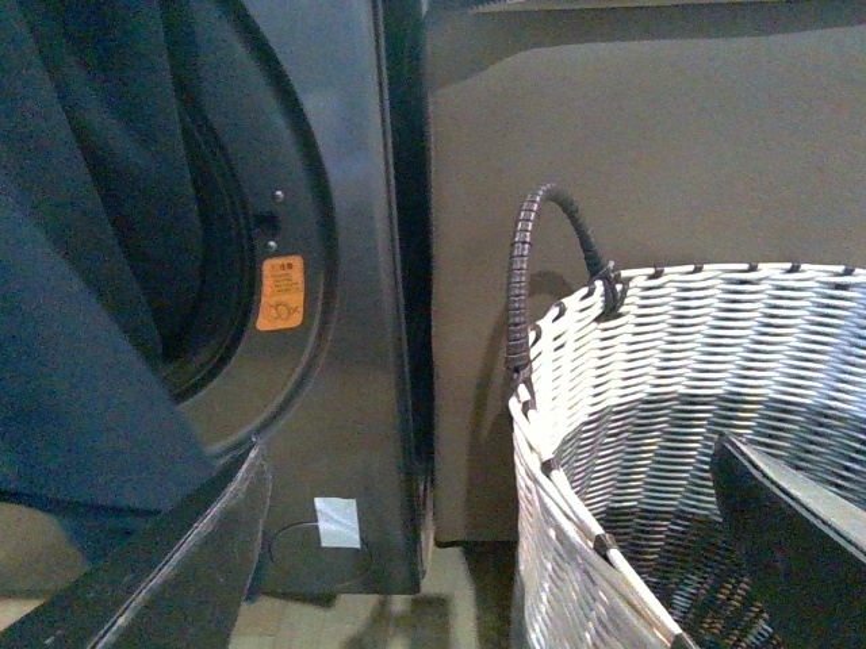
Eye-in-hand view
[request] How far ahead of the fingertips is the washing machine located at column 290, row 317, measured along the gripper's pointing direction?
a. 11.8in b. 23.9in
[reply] a
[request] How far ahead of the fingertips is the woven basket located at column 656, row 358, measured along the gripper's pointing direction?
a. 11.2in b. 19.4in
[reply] a
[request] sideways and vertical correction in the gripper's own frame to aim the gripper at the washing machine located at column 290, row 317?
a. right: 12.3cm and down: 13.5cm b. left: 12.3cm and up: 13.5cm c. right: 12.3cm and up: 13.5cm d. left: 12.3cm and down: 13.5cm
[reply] d
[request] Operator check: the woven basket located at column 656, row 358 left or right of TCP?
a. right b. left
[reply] a
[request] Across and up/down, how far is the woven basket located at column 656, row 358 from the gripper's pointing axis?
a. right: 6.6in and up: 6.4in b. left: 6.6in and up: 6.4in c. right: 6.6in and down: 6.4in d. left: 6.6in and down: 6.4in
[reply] c
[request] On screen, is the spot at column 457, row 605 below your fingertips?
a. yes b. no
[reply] a
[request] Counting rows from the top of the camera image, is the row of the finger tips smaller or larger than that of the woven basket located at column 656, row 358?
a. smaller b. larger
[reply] b
